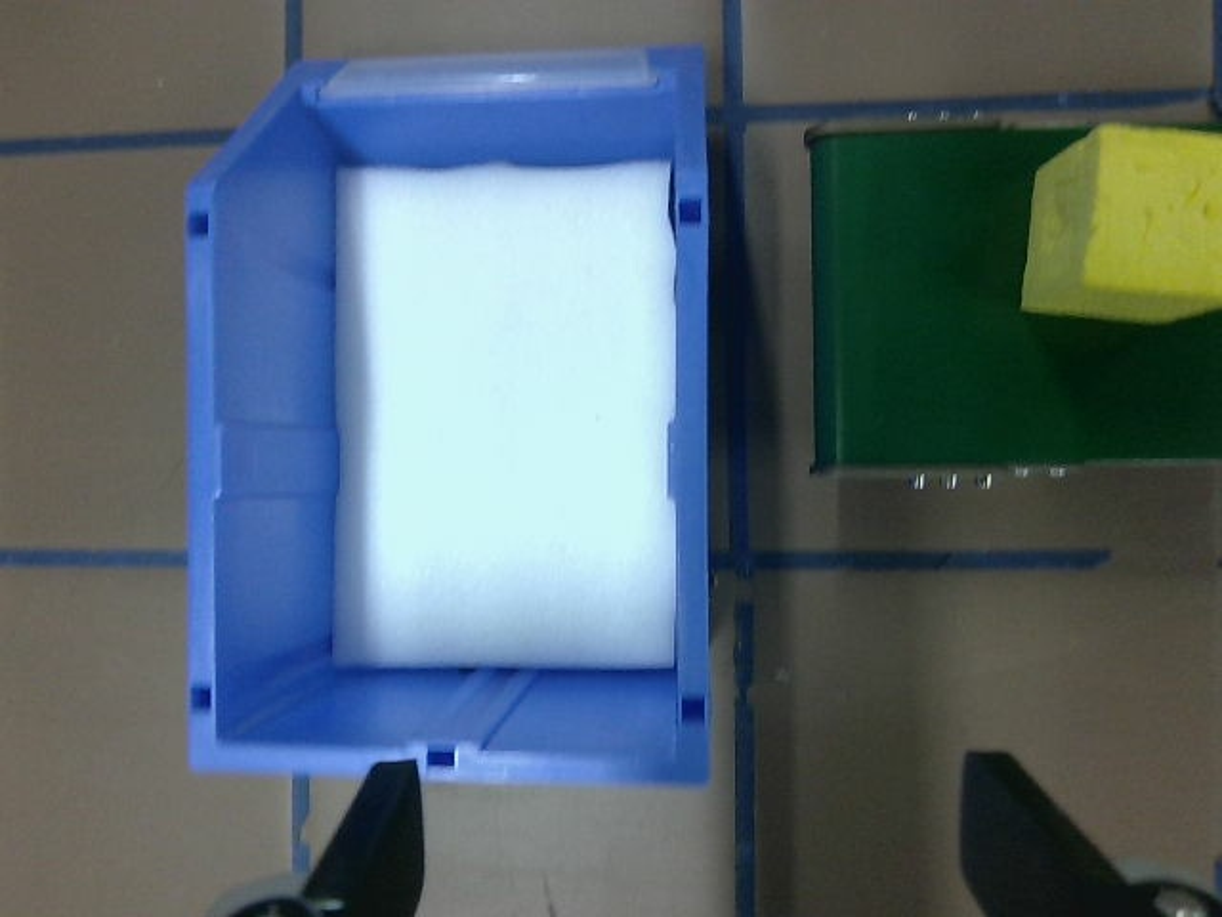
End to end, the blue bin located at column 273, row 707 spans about 31.7 centimeters.
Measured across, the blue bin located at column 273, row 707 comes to 19.8 centimeters.
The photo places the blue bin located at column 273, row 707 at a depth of 37.7 centimeters.
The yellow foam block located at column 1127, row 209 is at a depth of 32.1 centimeters.
